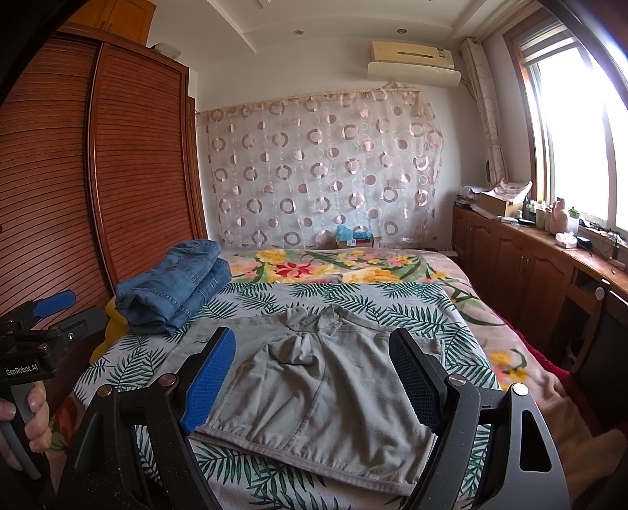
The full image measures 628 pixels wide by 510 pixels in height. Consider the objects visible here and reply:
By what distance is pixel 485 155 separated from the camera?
165.0 centimetres

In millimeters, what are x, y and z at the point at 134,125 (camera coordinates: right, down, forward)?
(-832, -668, 756)

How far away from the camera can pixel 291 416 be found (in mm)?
211

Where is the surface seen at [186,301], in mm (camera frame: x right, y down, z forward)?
(-263, 68, 458)

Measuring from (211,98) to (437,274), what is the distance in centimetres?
248.2

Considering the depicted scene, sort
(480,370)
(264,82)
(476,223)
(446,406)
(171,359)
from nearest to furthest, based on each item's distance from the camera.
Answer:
(446,406) < (480,370) < (171,359) < (476,223) < (264,82)

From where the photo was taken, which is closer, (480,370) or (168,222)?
(480,370)

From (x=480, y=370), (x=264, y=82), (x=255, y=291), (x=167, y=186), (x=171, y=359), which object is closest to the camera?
(x=480, y=370)

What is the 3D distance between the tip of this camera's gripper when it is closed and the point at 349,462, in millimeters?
136

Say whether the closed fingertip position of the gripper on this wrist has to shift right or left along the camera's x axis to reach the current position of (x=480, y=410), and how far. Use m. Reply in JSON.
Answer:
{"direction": "right", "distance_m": 0.055}

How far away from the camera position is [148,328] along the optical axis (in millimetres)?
354

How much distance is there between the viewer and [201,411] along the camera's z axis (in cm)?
7.2

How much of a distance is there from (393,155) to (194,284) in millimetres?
1918

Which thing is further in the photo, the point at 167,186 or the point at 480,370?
the point at 167,186

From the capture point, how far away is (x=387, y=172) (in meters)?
1.90

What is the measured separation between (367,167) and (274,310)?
184.8 centimetres

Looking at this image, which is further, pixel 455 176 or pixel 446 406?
pixel 455 176

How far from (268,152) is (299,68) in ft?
2.89

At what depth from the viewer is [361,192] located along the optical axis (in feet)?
6.61

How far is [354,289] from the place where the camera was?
0.48 metres

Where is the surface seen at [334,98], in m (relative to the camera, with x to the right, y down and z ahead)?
(0.187, -1.470, 1.736)

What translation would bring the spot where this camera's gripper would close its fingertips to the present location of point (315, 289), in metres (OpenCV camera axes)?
(0.004, 0.005, 0.362)

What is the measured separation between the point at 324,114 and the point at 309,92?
0.857ft

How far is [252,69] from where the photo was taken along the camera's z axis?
1698 millimetres

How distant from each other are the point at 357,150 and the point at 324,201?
540mm

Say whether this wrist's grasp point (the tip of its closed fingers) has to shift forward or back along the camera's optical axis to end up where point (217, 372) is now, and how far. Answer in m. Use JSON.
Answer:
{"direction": "back", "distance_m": 0.035}

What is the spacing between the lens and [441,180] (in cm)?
183.4
